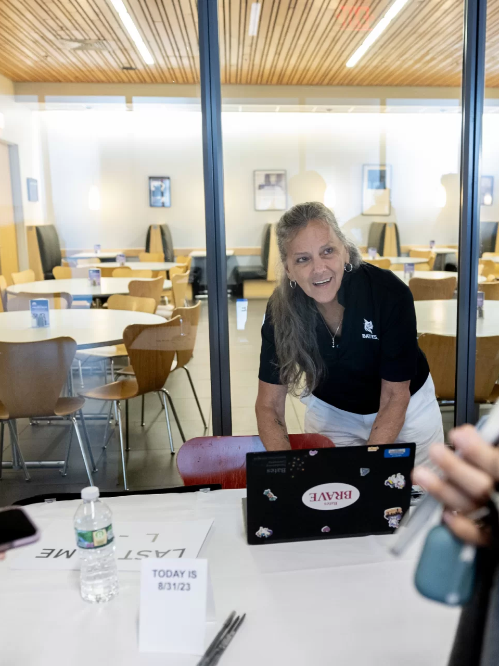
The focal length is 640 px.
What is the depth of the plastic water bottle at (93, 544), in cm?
140.3
